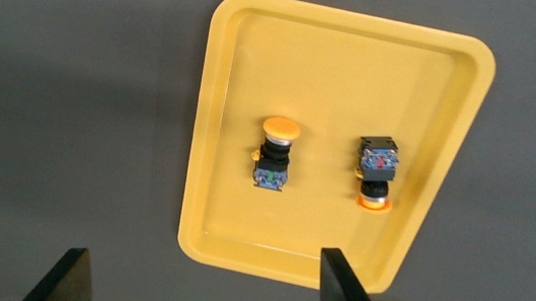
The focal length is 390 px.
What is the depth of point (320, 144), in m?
0.437
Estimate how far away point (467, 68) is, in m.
0.368
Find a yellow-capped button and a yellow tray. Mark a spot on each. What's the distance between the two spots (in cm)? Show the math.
Yellow-capped button: at (280, 128), depth ≈ 40.7 cm
Yellow tray: at (353, 76), depth ≈ 40.1 cm
Difference across the image ≈ 9.1 cm
Depth difference = 40.7 - 40.1 = 0.6 cm
Total distance = √(difference across the image² + depth difference²) = √(9.1² + 0.6²) = 9.1 cm
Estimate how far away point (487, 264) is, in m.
0.476
